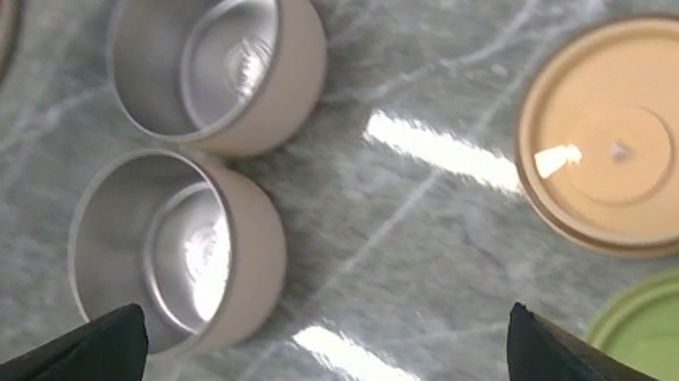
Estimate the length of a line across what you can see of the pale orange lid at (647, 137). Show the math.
True span ≈ 11.0 cm
Edge pixels: (647, 18), (647, 254)
Span in pixels = 254 − 18 = 236 px
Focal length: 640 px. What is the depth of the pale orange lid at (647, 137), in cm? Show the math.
Depth = focal length × true span / span in pixels = 640 × 11.0 / 236 = 29.8 cm
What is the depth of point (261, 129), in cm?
34.9
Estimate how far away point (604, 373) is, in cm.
10.0
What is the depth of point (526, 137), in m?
0.318
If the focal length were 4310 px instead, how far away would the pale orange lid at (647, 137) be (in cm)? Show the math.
Depth = focal length × true span / span in pixels = 4310 × 11.0 / 236 = 200.9 cm
